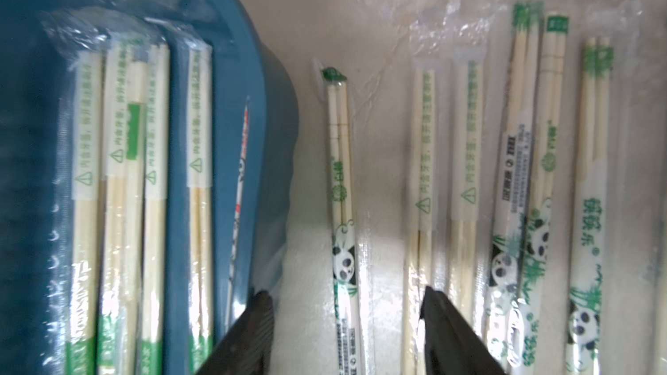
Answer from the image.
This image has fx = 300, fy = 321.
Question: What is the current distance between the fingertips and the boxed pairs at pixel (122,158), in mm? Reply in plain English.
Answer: Measured from the fingertips, the boxed pairs at pixel (122,158) is 148 mm away.

